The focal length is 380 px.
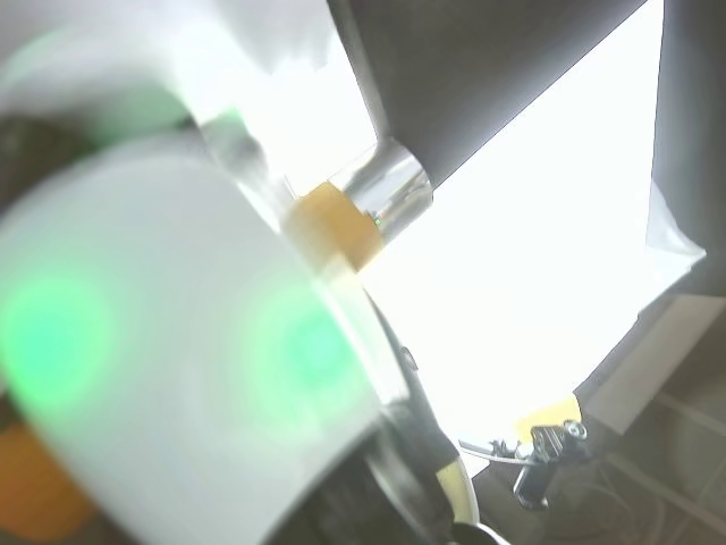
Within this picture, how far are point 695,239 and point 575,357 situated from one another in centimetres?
31.3

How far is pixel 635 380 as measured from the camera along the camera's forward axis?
1.86 m

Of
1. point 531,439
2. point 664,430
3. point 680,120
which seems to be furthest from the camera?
point 664,430

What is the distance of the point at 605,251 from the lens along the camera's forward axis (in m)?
0.56

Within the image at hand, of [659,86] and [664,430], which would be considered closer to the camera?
[659,86]

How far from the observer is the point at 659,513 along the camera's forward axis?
5.820 feet

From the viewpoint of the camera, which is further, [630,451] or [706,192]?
[630,451]

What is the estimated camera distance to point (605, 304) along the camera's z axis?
0.63 metres

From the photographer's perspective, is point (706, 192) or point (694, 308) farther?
point (694, 308)

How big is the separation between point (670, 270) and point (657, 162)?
0.709 feet

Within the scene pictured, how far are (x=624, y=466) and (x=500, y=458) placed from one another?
202.9 centimetres

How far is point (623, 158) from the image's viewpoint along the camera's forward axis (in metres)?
0.49

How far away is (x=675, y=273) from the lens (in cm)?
66.2

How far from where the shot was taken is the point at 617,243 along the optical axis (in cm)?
57.1

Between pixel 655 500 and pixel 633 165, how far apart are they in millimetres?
2023

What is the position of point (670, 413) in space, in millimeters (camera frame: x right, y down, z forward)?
(1544, 570, 1917)

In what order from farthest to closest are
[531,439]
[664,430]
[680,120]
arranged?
[664,430] → [680,120] → [531,439]

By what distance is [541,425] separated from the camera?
356 mm

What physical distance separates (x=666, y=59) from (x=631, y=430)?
206.0 cm

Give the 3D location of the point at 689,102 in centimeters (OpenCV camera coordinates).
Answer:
(41.3, -26.9, 48.2)

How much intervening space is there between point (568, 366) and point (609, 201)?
0.927 feet

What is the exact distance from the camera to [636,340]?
1984mm

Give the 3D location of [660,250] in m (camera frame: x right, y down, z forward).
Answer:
(0.492, -0.096, 0.634)
